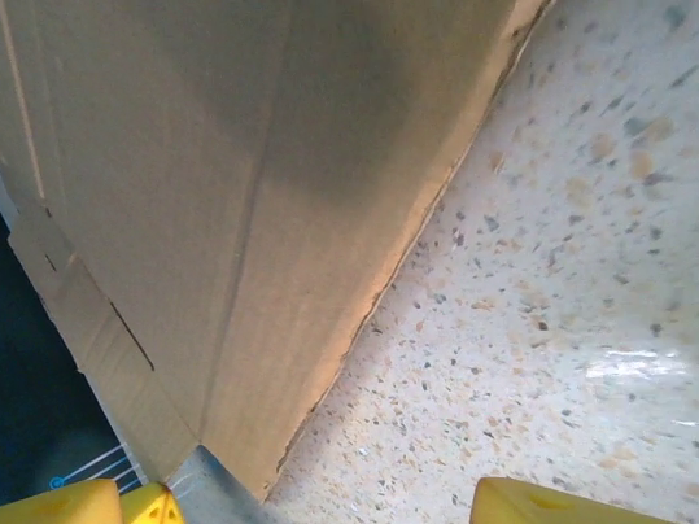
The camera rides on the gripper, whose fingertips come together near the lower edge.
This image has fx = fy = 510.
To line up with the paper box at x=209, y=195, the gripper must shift left.
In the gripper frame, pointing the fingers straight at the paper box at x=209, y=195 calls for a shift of 3.2 cm left and 2.8 cm up.
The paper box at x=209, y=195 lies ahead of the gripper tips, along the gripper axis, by 12.4 cm.
